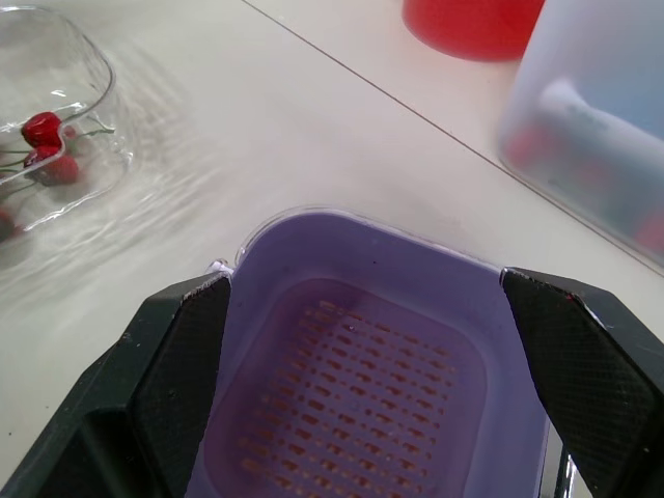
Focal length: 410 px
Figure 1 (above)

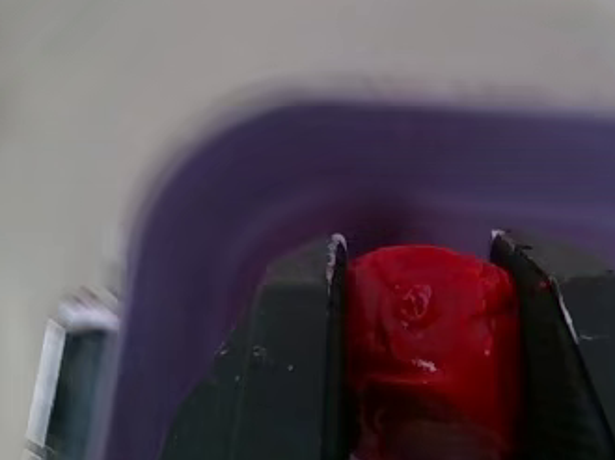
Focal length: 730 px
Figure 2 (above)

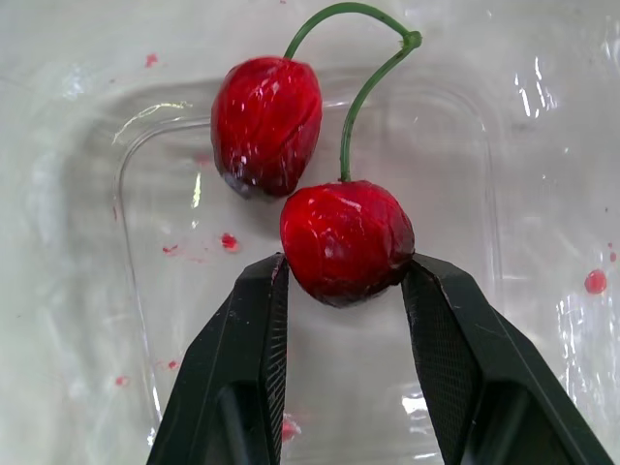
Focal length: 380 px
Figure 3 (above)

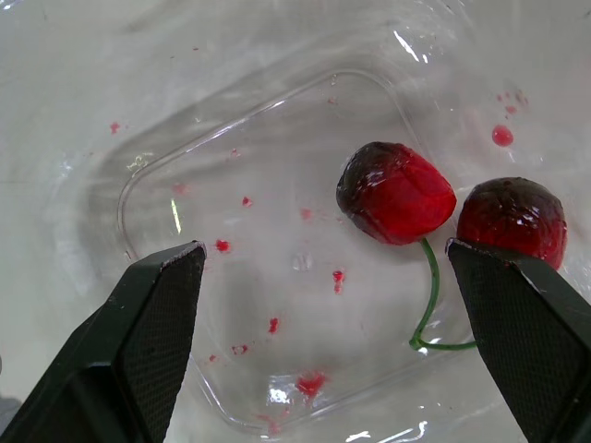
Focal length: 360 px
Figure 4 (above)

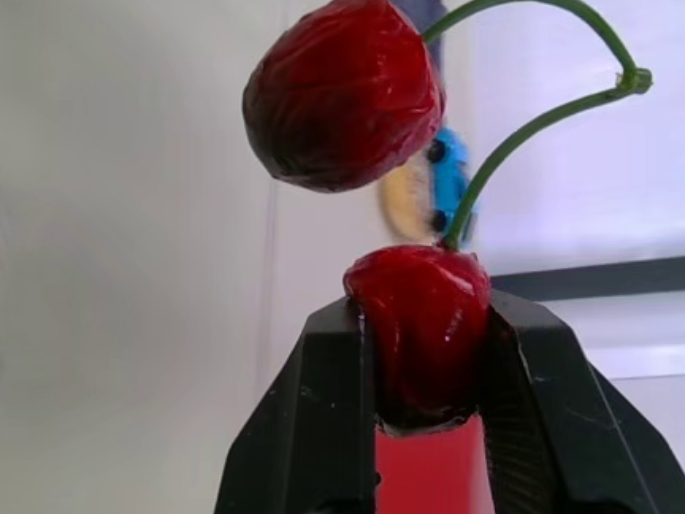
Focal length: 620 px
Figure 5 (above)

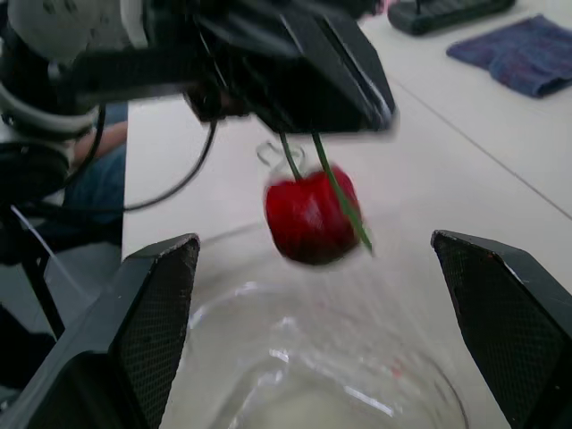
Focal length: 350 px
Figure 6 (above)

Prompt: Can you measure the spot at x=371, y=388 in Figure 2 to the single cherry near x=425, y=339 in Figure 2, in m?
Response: around 0.008 metres

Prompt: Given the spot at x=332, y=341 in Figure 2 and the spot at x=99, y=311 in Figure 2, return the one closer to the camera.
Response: the spot at x=332, y=341 in Figure 2

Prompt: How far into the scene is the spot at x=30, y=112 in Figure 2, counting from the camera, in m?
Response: around 0.233 metres

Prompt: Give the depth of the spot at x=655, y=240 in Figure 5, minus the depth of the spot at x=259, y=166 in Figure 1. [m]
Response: 0.438 metres

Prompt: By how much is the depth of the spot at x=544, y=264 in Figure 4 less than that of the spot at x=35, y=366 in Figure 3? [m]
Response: 0.037 metres

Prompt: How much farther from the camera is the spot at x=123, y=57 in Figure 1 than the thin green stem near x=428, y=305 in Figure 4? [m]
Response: 0.257 metres

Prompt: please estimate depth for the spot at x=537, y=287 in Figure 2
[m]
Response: around 0.077 metres

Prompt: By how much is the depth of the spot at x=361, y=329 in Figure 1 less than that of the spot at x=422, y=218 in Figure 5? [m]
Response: 0.259 metres

